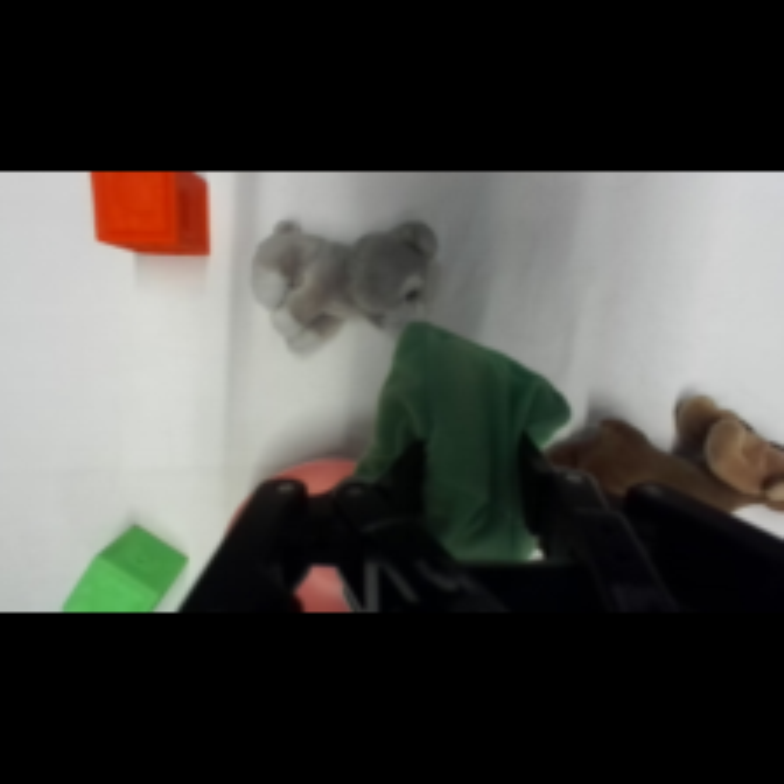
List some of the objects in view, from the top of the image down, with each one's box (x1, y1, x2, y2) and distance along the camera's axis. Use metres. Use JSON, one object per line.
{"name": "orange block", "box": [91, 172, 210, 256], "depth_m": 0.260}
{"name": "gray teddy bear", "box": [252, 220, 438, 354], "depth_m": 0.281}
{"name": "brown stuffed animal", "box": [676, 396, 784, 504], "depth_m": 0.295}
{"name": "brown stuffed animal", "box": [546, 420, 760, 511], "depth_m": 0.304}
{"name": "green block", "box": [63, 525, 189, 612], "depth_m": 0.334}

